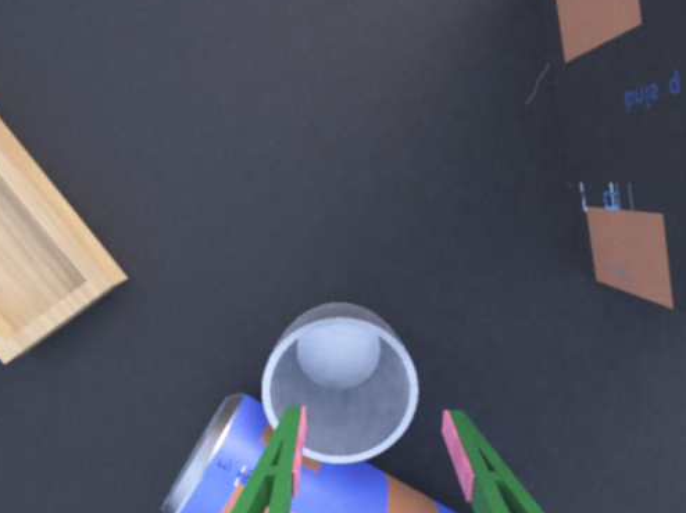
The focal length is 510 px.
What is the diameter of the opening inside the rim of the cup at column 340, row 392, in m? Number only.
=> 0.046
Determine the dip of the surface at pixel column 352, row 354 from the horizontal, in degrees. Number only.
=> 0
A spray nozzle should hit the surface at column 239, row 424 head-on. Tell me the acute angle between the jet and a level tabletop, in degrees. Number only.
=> 26
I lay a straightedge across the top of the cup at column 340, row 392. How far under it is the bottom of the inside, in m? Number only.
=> 0.043
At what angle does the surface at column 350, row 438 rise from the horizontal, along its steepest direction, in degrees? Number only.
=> 87
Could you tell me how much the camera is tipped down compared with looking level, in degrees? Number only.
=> 82
